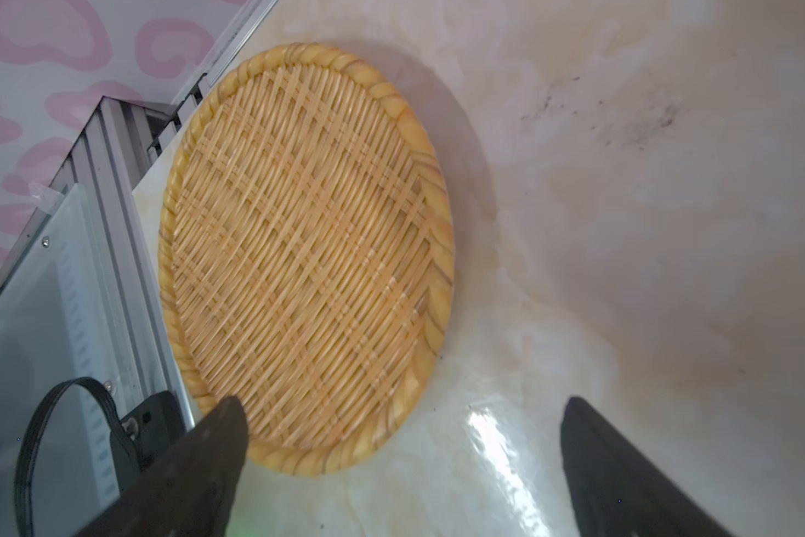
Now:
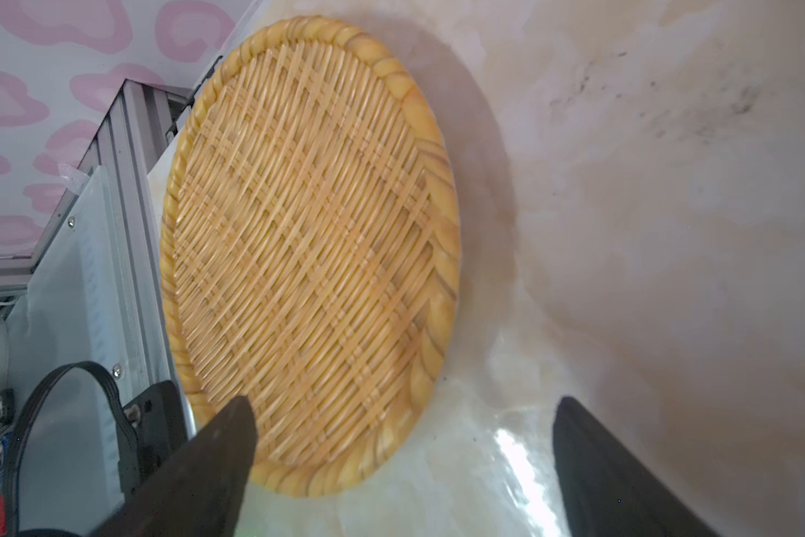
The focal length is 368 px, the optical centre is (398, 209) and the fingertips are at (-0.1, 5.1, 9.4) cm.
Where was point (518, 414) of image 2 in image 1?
[505, 379]
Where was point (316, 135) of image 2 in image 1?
[314, 149]
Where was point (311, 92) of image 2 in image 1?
[308, 111]
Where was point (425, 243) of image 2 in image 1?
[422, 240]
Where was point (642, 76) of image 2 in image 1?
[592, 96]
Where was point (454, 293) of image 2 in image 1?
[450, 281]
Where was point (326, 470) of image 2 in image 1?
[341, 447]
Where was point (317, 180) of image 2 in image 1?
[316, 189]
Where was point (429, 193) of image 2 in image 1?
[424, 198]
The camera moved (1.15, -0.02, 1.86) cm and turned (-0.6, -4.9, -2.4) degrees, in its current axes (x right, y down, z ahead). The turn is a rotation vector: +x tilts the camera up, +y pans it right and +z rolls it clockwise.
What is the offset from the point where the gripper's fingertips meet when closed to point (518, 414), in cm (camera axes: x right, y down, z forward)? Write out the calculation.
In image 1: (505, 379)
Lens distortion: small
With the camera's turn undone = (505, 379) rotated by (0.6, 4.9, 2.4) degrees = (532, 384)
Disparity in y = 384 - 414 = -30 px
Pixels from centre = 384 - 209 = 175 px
Depth = (focal length · move down - pixels from centre · move ahead) / disparity = (368 · (-0.02) - 175 · 1.86) / (-30) = (-7.36 - 325.5) / (-30) = -332.86 / (-30) = 11.1 cm
Right of the camera ≈ 3.6 cm
Down from the camera ≈ 5.8 cm
From the fingertips = (right, down, depth) - fingertips = (3.6, 5.8, 11.1) - (-0.1, 5.1, 9.4) = (3.7, 0.7, 1.7) cm
Between the fingers? maybe
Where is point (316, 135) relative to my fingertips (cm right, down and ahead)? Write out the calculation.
In image 1: (314, 149)
Lens distortion: small
With the camera's turn undone = (314, 149) rotated by (0.6, 4.9, 2.4) degrees = (349, 143)
Disparity in x = 349 - 316 = 33 px
Pixels from centre = 349 - 398 = -49 px
Depth = (focal length · move right - pixels from centre · move ahead) / disparity = (368 · 1.15 - (-49) · 1.86) / 33 = (423.2 - (-91.14)) / 33 = 514.34 / 33 = 15.6 cm
Right of the camera ≈ -3.5 cm
Down from the camera ≈ -2.9 cm
From the fingertips = (right, down, depth) - fingertips = (-3.5, -2.9, 15.6) - (-0.1, 5.1, 9.4) = (-3.4, -8.0, 6.2) cm
Between the fingers? no
